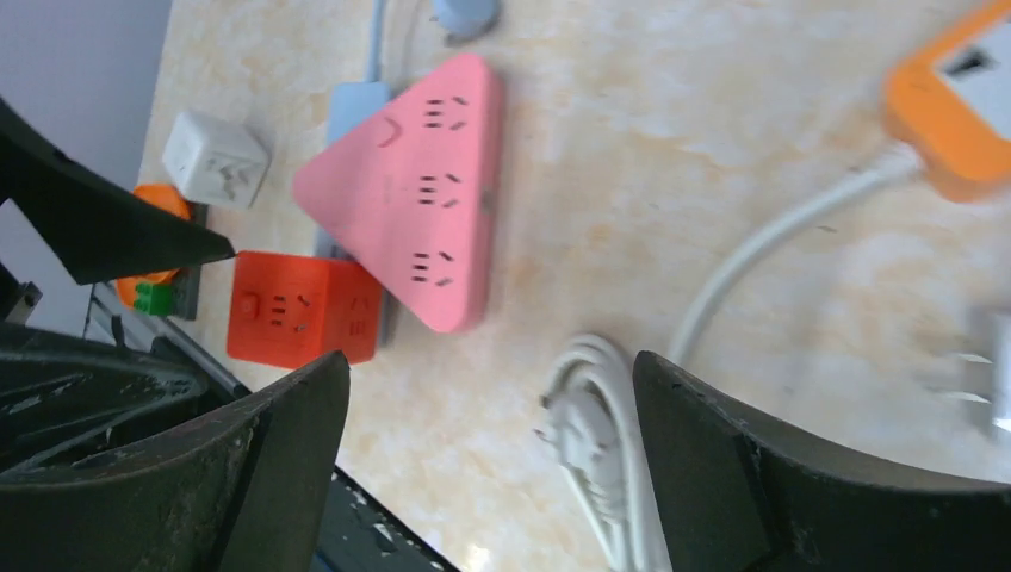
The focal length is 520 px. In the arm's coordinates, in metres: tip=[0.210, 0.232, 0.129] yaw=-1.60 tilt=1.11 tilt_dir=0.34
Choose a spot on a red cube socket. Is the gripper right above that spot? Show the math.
Red cube socket: at (306, 298)
Going straight down, the gripper lands at: (640, 358)
Error right in the image ≈ -0.145 m
Error up in the image ≈ 0.029 m
Image right, in the arm's axes = (cos(yaw), sin(yaw)) = (cos(-1.60), sin(-1.60)) = (-0.029, -1.000)
Image up, in the arm's axes = (-sin(yaw), cos(yaw)) = (1.000, -0.029)
Move = error right × image right + error up × image up = -0.145 × (-0.029, -1.000) + 0.029 × (1.000, -0.029) = (0.033, 0.144) m
Target = tip + move = (0.210, 0.232) + (0.033, 0.144) = (0.243, 0.376) m
Distance to move = √(0.033² + 0.144²) = 0.148 m
Lined up (within 0.02 m)? 0.148 ≥ 0.02, so no
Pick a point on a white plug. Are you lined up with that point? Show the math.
White plug: at (216, 161)
Going straight down, the gripper lands at: (640, 358)
Error right in the image ≈ -0.323 m
Error up in the image ≈ 0.150 m
Image right, in the arm's axes = (cos(yaw), sin(yaw)) = (cos(-1.60), sin(-1.60)) = (-0.029, -1.000)
Image up, in the arm's axes = (-sin(yaw), cos(yaw)) = (1.000, -0.029)
Move = error right × image right + error up × image up = -0.323 × (-0.029, -1.000) + 0.150 × (1.000, -0.029) = (0.159, 0.319) m
Target = tip + move = (0.210, 0.232) + (0.159, 0.319) = (0.369, 0.551) m
Distance to move = √(0.159² + 0.319²) = 0.356 m
Lined up (within 0.02 m)? 0.356 ≥ 0.02, so no
